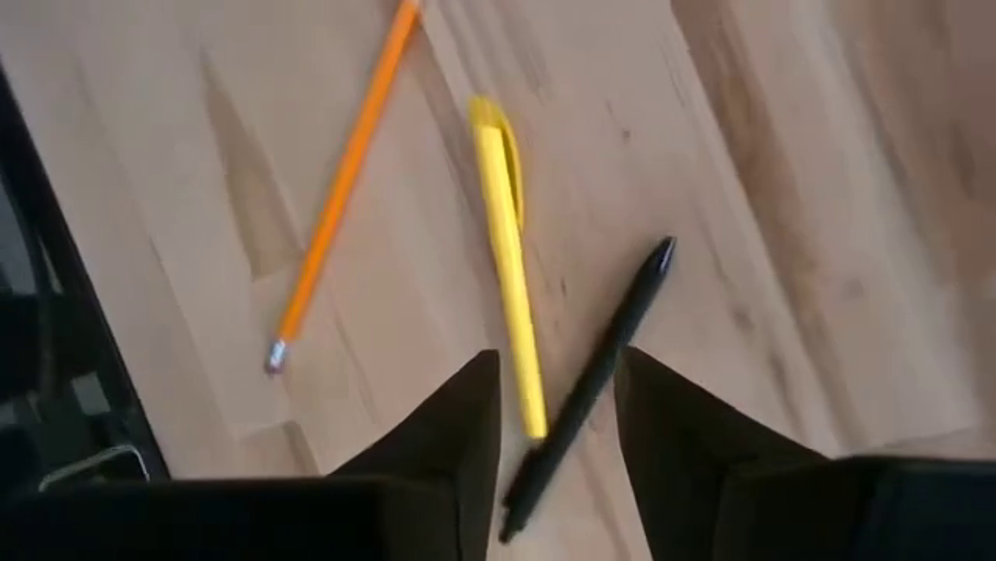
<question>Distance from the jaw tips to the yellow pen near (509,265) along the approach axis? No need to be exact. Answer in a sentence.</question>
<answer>Depth-wise, along the approach, the yellow pen near (509,265) lies in front of the fingers by 4 in.</answer>
